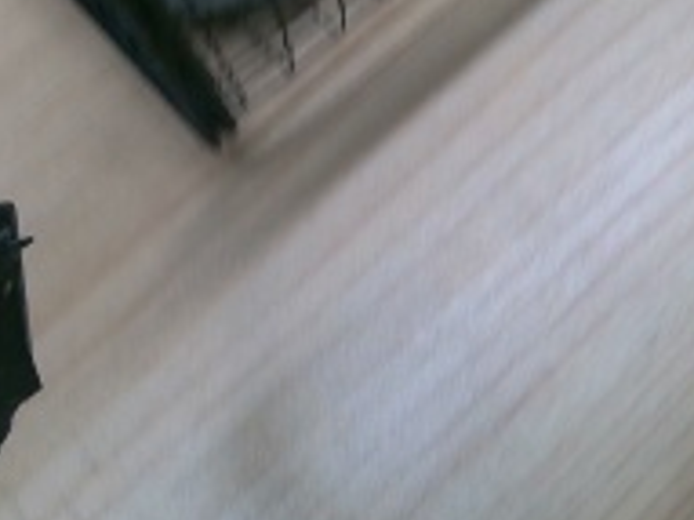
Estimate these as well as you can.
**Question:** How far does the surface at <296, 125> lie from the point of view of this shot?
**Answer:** around 17 cm

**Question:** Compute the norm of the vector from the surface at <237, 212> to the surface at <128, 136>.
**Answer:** around 3 cm

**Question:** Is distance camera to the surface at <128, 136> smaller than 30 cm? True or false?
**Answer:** true

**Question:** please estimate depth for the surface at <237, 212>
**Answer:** around 16 cm

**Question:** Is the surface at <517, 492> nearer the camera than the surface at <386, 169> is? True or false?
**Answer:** true

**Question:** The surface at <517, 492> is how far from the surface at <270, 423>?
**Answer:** around 5 cm

